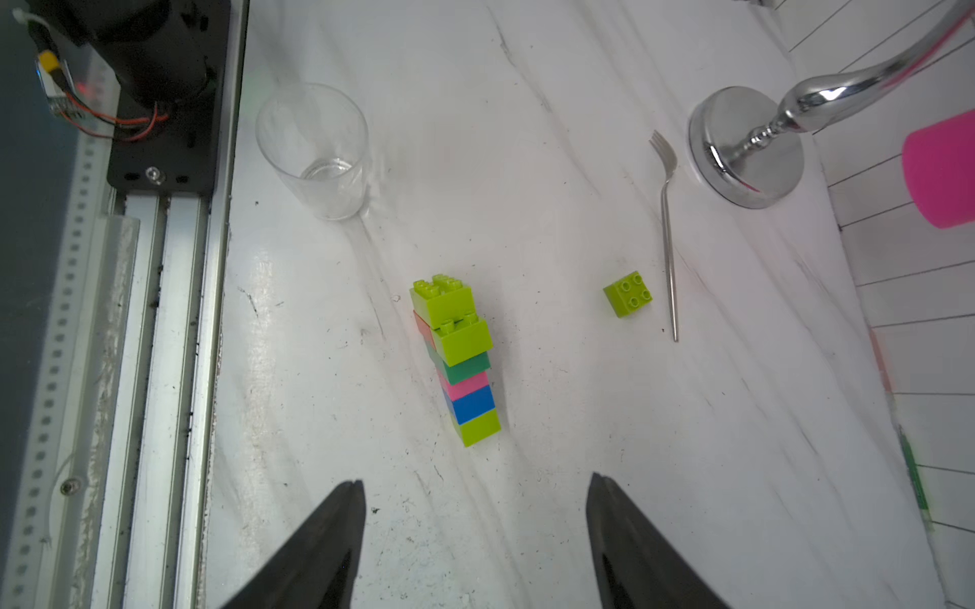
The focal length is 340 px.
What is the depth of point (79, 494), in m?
0.227
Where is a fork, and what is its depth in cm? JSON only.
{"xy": [658, 142], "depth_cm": 39.8}
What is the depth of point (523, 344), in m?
0.318
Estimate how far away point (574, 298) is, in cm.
33.9
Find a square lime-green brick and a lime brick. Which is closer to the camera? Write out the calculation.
Square lime-green brick: pixel (627, 295), depth: about 33.2 cm
Lime brick: pixel (485, 426), depth: about 26.7 cm
Compare the depths: 26.7 < 33.2
Answer: lime brick
